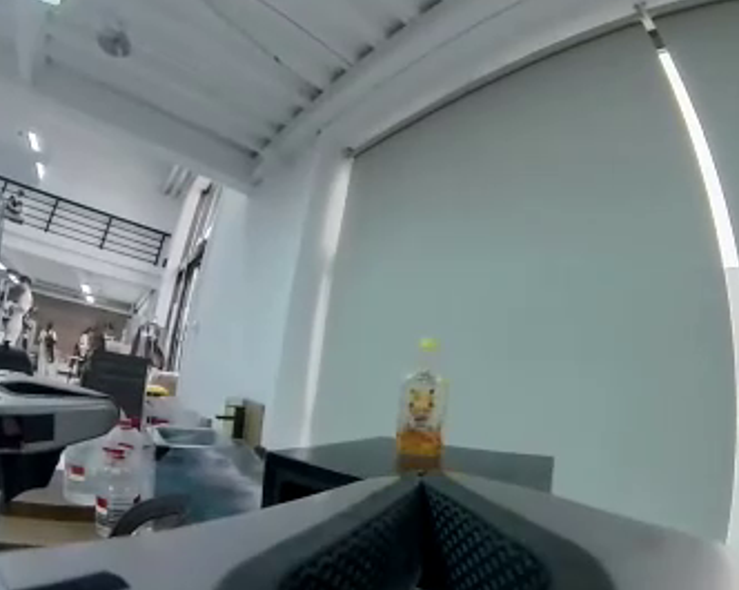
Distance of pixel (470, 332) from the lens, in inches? Close to 48.6 in.
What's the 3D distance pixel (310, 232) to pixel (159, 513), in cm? I get 166.8 cm.
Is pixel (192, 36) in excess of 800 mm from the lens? yes
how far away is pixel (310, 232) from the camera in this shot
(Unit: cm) Its depth is about 209.5 cm.
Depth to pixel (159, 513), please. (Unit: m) Maybe 1.152 m.
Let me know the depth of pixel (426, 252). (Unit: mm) I'd say 1525 mm.
